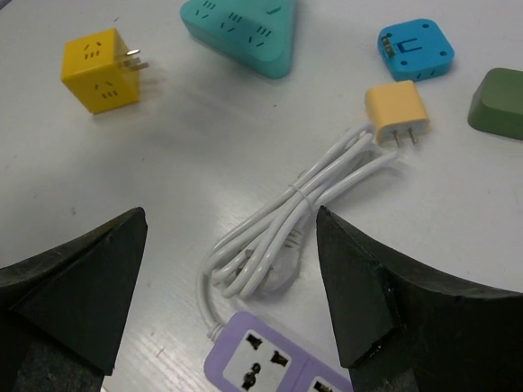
Question: Which direction, left or right from the camera's perspective, does the purple power strip located at <266, 367> travel if someone pushes it directly toward the green power strip located at <498, 102>?
Answer: right

Question: Suppose the blue adapter located at <415, 49> got nudged directly toward the green power strip located at <498, 102>. Would it move to the right or left in the image?
Answer: right

Question: Sideways bump of the yellow cube adapter located at <102, 70> with the gripper: leading edge is left or right, camera view?
Answer: left

Question: In pixel coordinates, is x of the blue adapter located at <415, 49> minus x of the yellow cube adapter located at <102, 70> negative or positive?
Answer: positive

